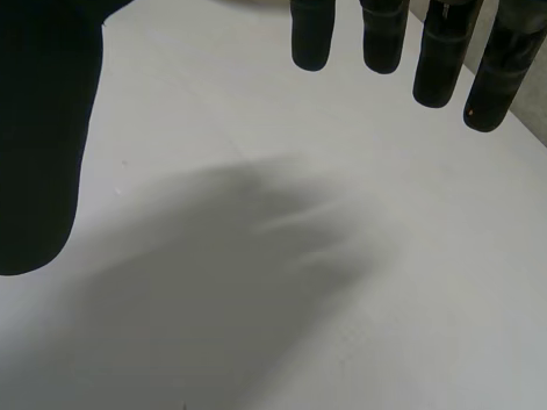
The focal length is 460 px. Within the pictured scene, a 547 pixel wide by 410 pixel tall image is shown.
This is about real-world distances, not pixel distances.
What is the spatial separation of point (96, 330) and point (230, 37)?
0.997 ft

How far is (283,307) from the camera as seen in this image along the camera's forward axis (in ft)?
1.044

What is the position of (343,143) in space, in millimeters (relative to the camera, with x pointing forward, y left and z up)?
(436, -66, 58)

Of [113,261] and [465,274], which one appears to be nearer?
[113,261]

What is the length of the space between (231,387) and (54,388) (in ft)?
0.322

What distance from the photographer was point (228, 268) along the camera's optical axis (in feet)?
1.052

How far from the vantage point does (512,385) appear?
13.87 inches

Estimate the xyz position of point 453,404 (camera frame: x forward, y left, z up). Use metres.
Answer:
(0.321, -0.132, -0.146)

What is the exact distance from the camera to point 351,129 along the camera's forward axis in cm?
45.1

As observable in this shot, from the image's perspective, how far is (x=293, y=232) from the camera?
0.358m

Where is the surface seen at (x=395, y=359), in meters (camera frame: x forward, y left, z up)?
(0.325, -0.089, -0.113)

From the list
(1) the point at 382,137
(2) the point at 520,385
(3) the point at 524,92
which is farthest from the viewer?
(3) the point at 524,92

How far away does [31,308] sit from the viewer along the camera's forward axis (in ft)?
0.865

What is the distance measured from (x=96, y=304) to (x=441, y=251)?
290 millimetres

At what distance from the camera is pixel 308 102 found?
0.447 m

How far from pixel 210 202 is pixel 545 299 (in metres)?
0.334

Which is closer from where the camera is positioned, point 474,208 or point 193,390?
point 193,390

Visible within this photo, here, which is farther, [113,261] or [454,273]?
[454,273]

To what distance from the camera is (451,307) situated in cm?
37.4

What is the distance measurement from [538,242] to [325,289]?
0.281m

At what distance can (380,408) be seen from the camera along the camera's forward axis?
29.9 centimetres

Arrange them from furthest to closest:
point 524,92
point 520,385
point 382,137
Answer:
point 524,92
point 382,137
point 520,385

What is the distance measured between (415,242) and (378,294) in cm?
7.5
